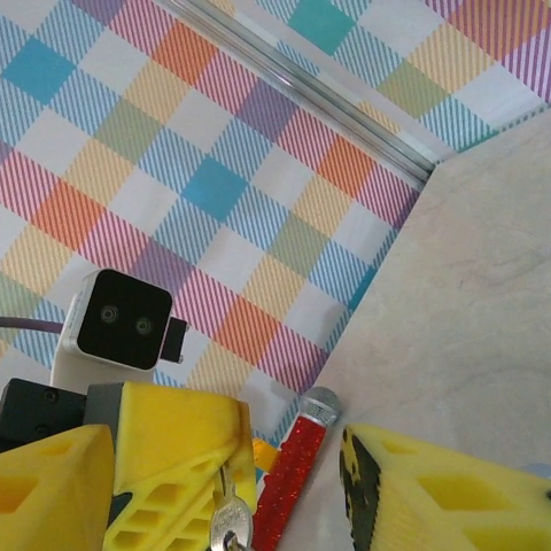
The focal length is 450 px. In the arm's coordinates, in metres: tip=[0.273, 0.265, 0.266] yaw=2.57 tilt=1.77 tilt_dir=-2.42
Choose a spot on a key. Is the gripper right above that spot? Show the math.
Key: pixel (230, 524)
Going straight down, the gripper lands: right of the image
Offset right in the image ~ -0.026 m
Offset up in the image ~ 0.018 m
Image right, in the arm's axes = (cos(yaw), sin(yaw)) = (cos(2.57), sin(2.57)) = (-0.841, 0.541)
Image up, in the arm's axes = (-sin(yaw), cos(yaw)) = (-0.541, -0.841)
Move = offset right * image right + offset up * image up = -0.026 * (-0.841, 0.541) + 0.018 * (-0.541, -0.841) = (0.012, -0.029) m
Target = tip + move = (0.273, 0.265) + (0.012, -0.029) = (0.285, 0.236) m
Length of the move = sqrt(0.012**2 + (-0.029)**2) = 0.031 m
Lined up (within 0.02 m)? 0.031 >= 0.02, so no
